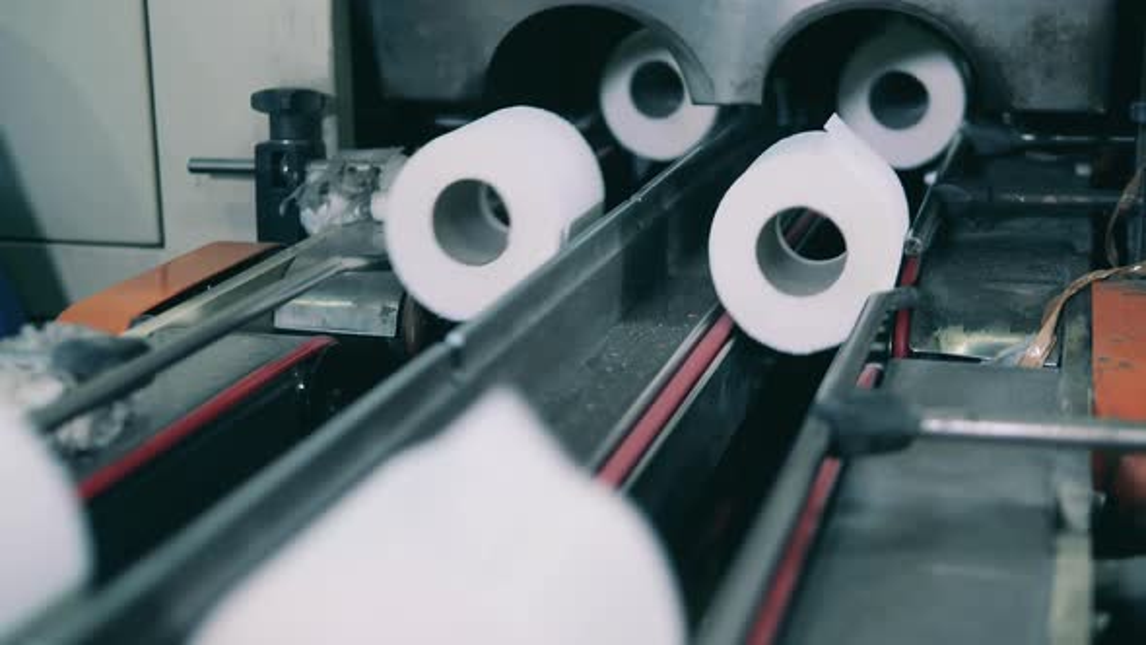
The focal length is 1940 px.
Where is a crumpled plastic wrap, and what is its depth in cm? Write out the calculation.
Location: (346, 187)
Opposite edges: (300, 218), (403, 154)
Size in the image = sqrt((403 - 300)**2 + (218 - 154)**2) = 121 px
Real size ~ 7.1 cm
Distance from the camera = focal length * real size / size in the image = 1940 * 7.1 / 121 = 113.8 cm
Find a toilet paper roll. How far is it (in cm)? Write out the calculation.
Location: (789, 276)
Opposite edges: (760, 340), (855, 136)
Size in the image = sqrt((855 - 760)**2 + (340 - 136)**2) = 225 px
Real size ~ 11.3 cm
Distance from the camera = focal length * real size / size in the image = 1940 * 11.3 / 225 = 97.4 cm
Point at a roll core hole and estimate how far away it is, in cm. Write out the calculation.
Location: (807, 259)
Opposite edges: (760, 234), (842, 271)
Size in the image = sqrt((842 - 760)**2 + (271 - 234)**2) = 90 px
Real size ~ 4.8 cm
Distance from the camera = focal length * real size / size in the image = 1940 * 4.8 / 90 = 103.5 cm
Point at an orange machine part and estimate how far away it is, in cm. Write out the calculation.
Location: (158, 286)
Opposite edges: (61, 321), (274, 245)
Size in the image = sqrt((274 - 61)**2 + (321 - 245)**2) = 226 px
Real size ~ 12.1 cm
Distance from the camera = focal length * real size / size in the image = 1940 * 12.1 / 226 = 103.9 cm
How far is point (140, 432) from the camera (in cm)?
85.1
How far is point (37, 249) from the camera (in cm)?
125.2
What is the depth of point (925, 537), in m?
0.784
